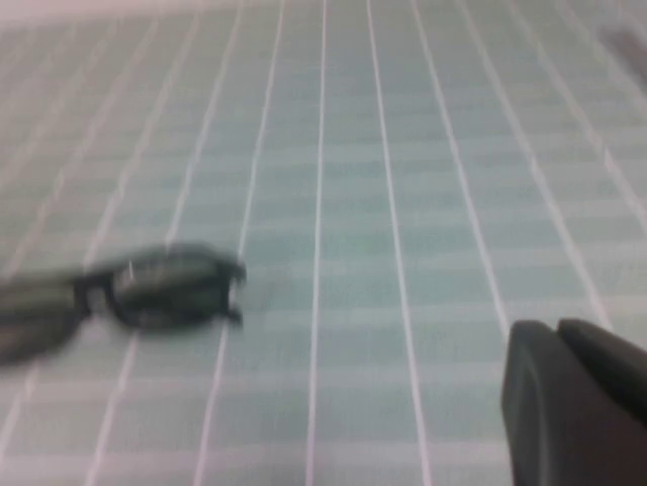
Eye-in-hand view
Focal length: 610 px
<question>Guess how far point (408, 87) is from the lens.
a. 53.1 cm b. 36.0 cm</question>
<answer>a. 53.1 cm</answer>
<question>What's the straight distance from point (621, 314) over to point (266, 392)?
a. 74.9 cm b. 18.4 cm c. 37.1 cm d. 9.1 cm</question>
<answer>b. 18.4 cm</answer>
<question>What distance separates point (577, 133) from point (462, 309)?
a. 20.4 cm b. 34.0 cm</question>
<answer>a. 20.4 cm</answer>
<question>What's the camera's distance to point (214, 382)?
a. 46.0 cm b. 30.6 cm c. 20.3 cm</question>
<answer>b. 30.6 cm</answer>
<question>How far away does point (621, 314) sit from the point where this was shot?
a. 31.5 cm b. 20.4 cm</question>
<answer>a. 31.5 cm</answer>
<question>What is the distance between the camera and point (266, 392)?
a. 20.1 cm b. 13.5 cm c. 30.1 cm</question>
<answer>c. 30.1 cm</answer>
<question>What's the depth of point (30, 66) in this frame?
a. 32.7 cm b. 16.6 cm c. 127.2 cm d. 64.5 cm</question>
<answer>d. 64.5 cm</answer>
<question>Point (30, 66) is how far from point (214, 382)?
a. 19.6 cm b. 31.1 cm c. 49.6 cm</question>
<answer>c. 49.6 cm</answer>
